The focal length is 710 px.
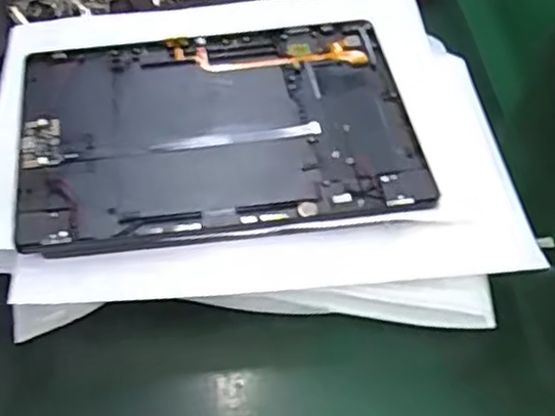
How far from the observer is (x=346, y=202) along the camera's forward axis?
0.40m

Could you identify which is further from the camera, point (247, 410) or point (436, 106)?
point (436, 106)

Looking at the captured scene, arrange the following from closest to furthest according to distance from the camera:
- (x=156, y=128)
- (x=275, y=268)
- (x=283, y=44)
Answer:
(x=275, y=268) < (x=156, y=128) < (x=283, y=44)

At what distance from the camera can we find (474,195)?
40.9cm

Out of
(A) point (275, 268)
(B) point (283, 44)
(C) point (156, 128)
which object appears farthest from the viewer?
(B) point (283, 44)

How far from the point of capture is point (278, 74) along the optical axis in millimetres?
458

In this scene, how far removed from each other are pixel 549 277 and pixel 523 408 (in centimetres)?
8.8

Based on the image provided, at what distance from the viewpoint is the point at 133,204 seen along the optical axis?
0.40 metres

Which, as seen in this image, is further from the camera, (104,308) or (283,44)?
(283,44)

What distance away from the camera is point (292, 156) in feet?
1.38

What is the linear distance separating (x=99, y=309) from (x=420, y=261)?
18.7 cm

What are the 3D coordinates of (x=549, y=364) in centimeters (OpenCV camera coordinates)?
(15.3, 8.8, 42.7)

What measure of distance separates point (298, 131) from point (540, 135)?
13.5cm

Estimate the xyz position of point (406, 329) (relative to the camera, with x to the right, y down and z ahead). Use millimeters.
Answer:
(71, 67, 408)

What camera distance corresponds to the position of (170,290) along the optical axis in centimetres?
37.5

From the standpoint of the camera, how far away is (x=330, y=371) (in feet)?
1.33

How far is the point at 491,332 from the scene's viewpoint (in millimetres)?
419

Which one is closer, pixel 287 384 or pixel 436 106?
pixel 287 384

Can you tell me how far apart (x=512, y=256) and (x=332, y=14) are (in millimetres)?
205

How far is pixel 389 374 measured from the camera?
40.4 centimetres

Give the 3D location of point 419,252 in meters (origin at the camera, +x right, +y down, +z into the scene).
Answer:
(0.076, 0.023, 0.393)

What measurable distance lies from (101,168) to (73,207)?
0.109 ft

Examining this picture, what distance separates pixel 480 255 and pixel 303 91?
0.480 ft
